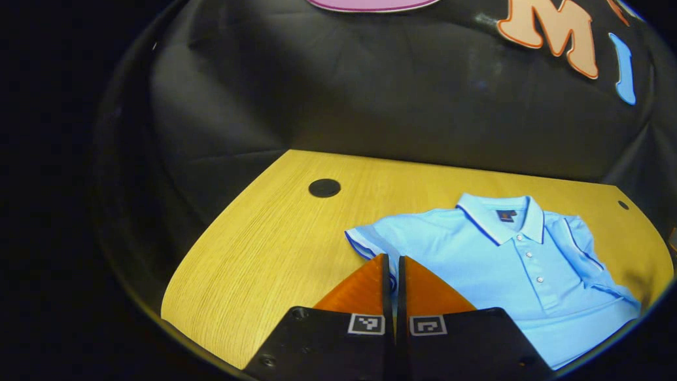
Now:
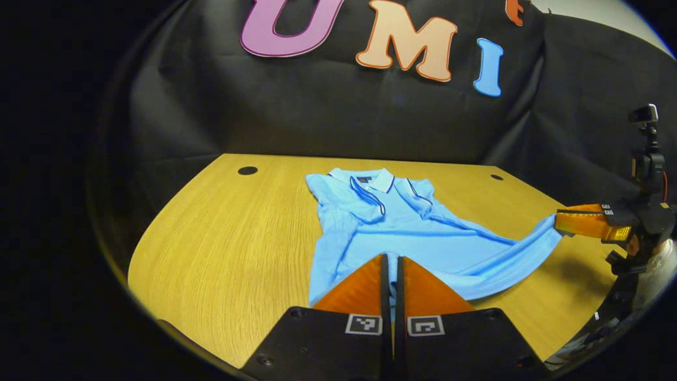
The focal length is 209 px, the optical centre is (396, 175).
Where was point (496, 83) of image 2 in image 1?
[632, 89]
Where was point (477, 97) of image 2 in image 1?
[618, 103]
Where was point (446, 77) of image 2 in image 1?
[594, 74]
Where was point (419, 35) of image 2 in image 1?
[561, 15]
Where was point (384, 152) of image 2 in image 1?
[516, 164]
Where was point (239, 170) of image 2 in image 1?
[312, 185]
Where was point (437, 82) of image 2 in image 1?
[586, 79]
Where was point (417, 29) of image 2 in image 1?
[557, 7]
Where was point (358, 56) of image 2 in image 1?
[500, 25]
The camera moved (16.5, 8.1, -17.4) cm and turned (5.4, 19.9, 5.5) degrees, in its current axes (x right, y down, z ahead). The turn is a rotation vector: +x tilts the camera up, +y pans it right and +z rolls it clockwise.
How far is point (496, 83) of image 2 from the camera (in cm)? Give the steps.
In image 1: (632, 89)
Lens distortion: too large to triangulate
Depth by eye ≈ 66.5 cm
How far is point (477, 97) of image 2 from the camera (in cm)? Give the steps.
In image 1: (618, 103)
Lens distortion: too large to triangulate
Depth by eye ≈ 67.6 cm
